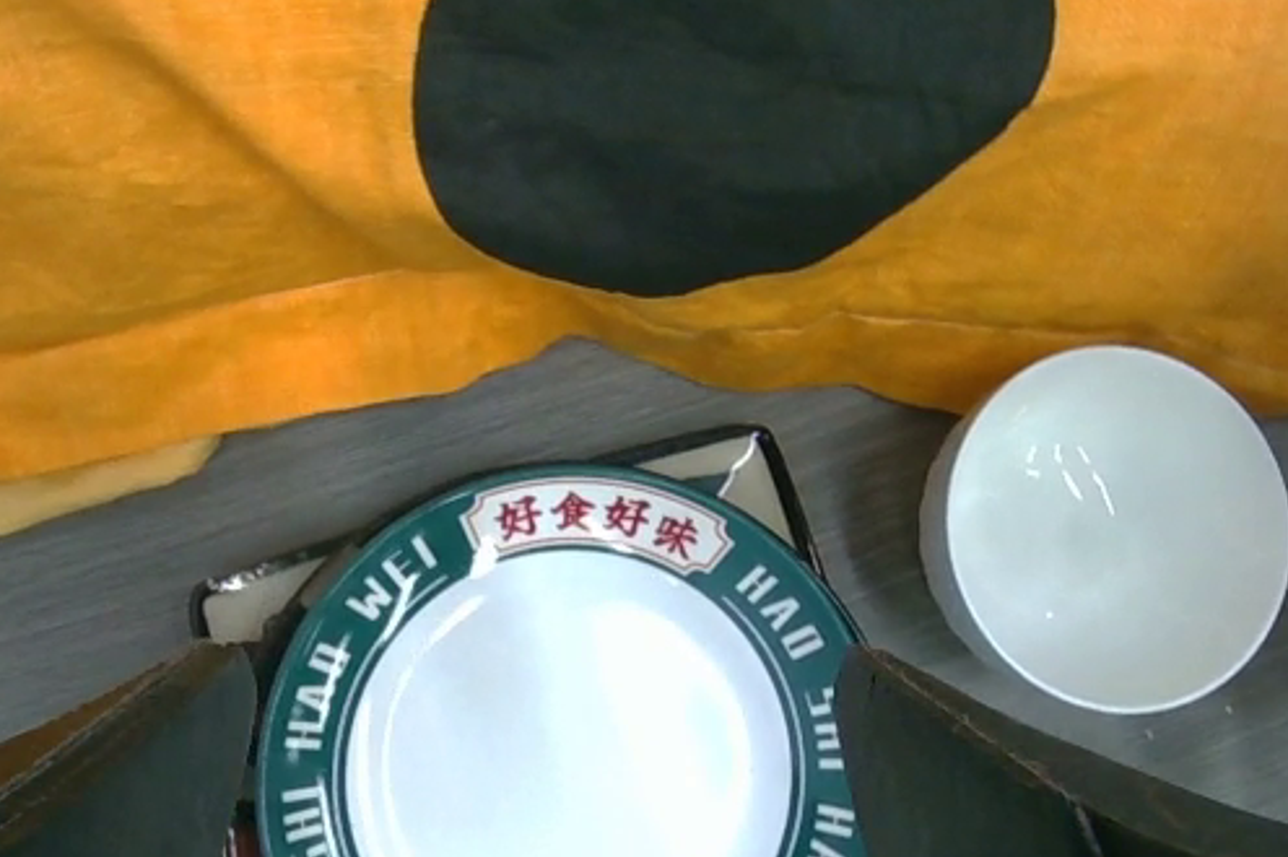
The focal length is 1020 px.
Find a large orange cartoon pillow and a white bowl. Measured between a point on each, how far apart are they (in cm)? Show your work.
Large orange cartoon pillow: at (102, 193), depth ≈ 25.6 cm
White bowl: at (1107, 523), depth ≈ 36.9 cm
Difference in the image plane ≈ 32.5 cm
Depth difference = 36.9 - 25.6 = 11.3 cm
Total distance = sqrt(difference in the image plane^2 + depth difference^2) = sqrt(32.5^2 + 11.3^2) = 34.4 cm
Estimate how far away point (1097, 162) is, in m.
0.280
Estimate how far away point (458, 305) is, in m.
0.336
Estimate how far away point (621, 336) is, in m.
0.357
